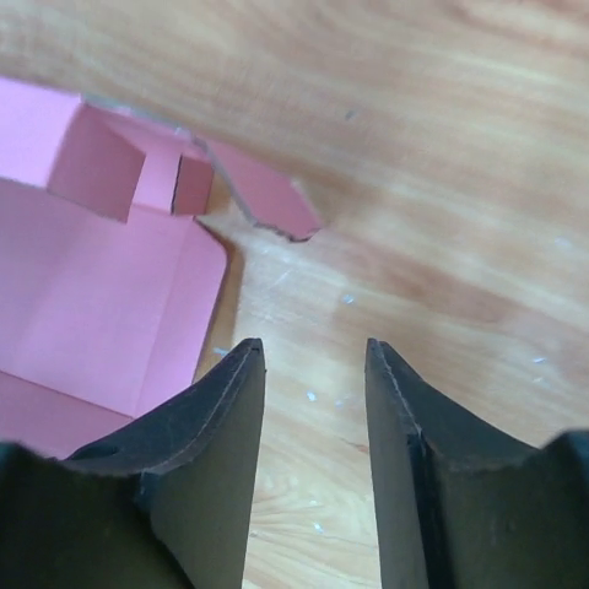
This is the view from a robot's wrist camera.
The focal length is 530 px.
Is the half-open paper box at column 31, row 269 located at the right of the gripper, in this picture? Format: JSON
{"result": false}
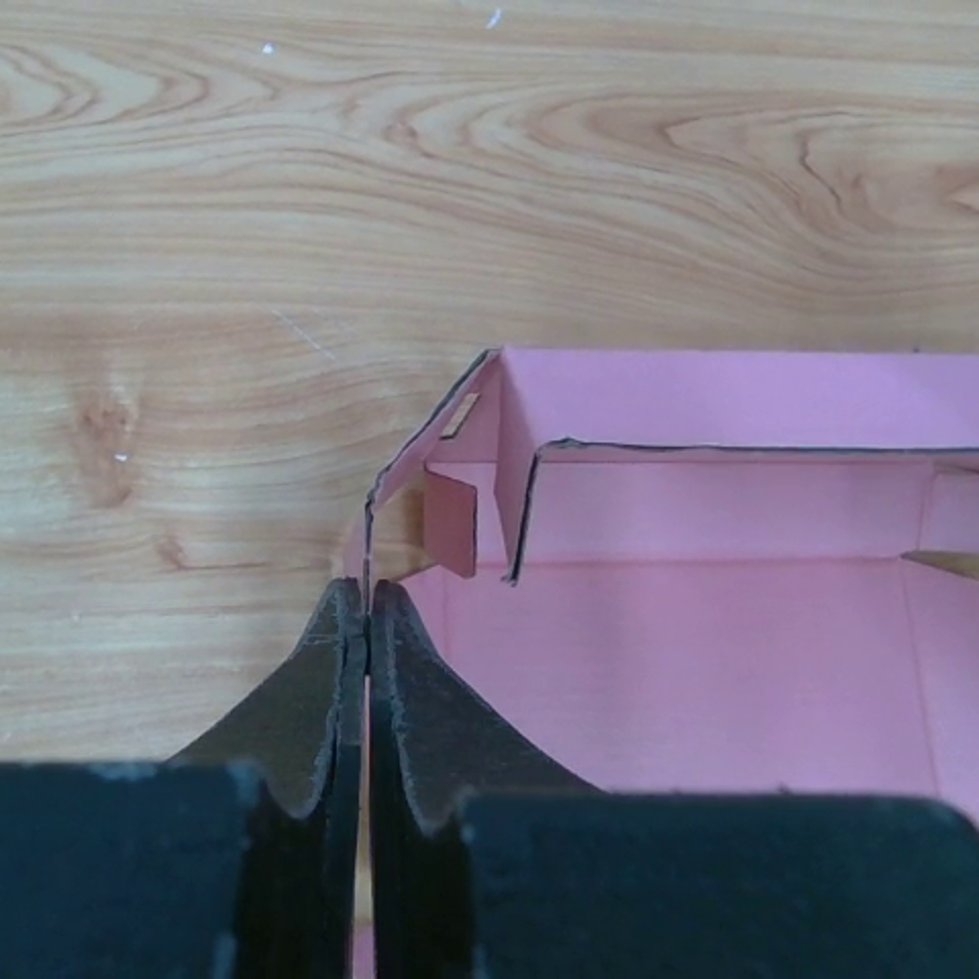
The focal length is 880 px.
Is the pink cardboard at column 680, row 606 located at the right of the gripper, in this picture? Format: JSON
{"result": true}
